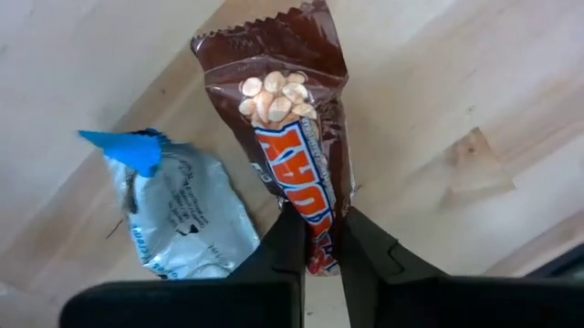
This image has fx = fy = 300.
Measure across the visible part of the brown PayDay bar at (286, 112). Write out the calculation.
Actual span ≈ 7.8 cm
Edge pixels: (258, 20), (335, 273)
Apparent span = √((335 − 258)² + (273 − 20)²) = 264 px
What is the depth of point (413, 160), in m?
0.113
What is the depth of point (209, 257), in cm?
10.4
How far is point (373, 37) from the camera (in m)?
0.091
